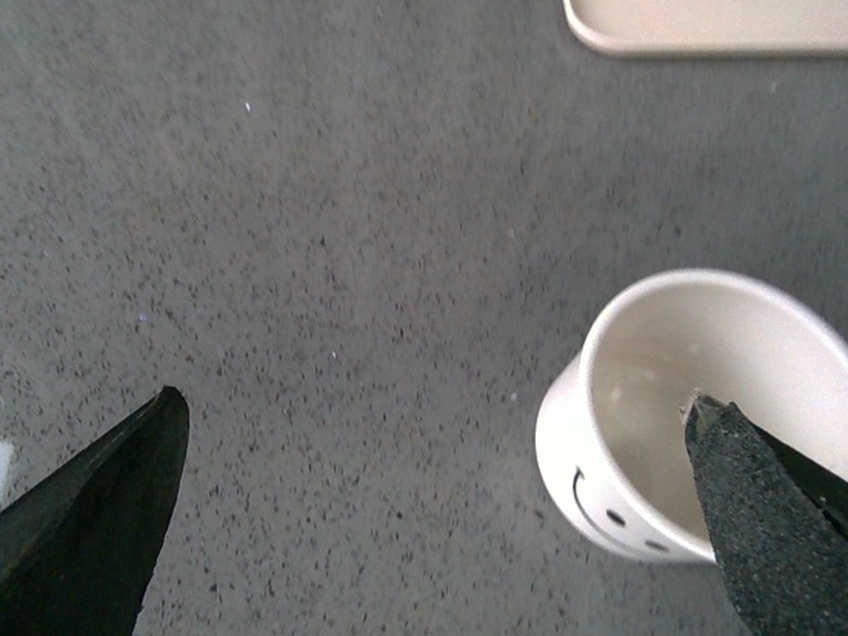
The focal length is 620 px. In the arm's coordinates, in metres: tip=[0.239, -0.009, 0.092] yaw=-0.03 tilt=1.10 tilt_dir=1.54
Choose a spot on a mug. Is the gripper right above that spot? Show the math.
Mug: at (774, 365)
Going straight down, the gripper lands at: (386, 569)
Error right in the picture ≈ 0.132 m
Error up in the picture ≈ 0.057 m
Picture right, in the arm's axes = (cos(yaw), sin(yaw)) = (cos(-0.03), sin(-0.03)) = (1.000, -0.030)
Picture up, in the arm's axes = (-sin(yaw), cos(yaw)) = (0.030, 1.000)
Move = error right × picture right + error up × picture up = 0.132 × (1.000, -0.030) + 0.057 × (0.030, 1.000) = (0.134, 0.053) m
Goal = tip + move = (0.239, -0.009) + (0.134, 0.053) = (0.373, 0.044) m
Distance to move = √(0.134² + 0.053²) = 0.144 m
Lined up (within 0.02 m)? 0.144 ≥ 0.02, so no
